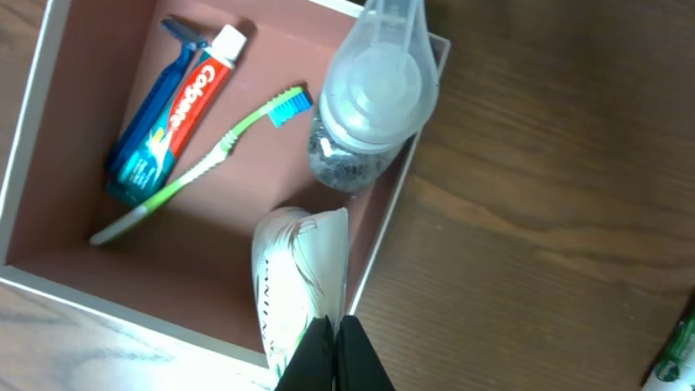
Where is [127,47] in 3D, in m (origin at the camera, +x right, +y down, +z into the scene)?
(-0.145, -0.097, 0.258)

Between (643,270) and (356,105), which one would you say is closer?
(356,105)

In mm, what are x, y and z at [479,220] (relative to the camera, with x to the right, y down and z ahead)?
(97, 18, 298)

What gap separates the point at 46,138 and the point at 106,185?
2.94 inches

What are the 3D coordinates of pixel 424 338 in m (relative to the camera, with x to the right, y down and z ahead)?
(0.058, 0.109, 0.306)

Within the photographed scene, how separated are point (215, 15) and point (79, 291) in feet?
0.645

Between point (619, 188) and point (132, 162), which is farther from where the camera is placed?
point (619, 188)

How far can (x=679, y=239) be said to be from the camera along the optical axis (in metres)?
0.302

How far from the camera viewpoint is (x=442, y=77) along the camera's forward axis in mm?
287

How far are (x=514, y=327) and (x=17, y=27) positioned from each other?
0.423m

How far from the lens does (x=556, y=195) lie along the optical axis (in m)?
0.297

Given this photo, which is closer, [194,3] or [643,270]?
[194,3]

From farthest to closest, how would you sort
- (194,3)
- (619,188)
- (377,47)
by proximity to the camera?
(619,188)
(194,3)
(377,47)

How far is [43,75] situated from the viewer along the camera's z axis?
0.197 metres

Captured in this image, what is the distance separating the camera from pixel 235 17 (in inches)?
10.85

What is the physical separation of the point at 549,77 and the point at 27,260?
1.161ft

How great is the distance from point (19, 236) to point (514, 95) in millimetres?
322

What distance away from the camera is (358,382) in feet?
0.206

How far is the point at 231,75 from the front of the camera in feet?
0.917

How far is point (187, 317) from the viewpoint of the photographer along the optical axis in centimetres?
22.9

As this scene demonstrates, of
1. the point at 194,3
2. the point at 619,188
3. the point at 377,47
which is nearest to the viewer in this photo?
the point at 377,47

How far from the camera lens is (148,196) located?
280 mm

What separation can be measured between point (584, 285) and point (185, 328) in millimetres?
281
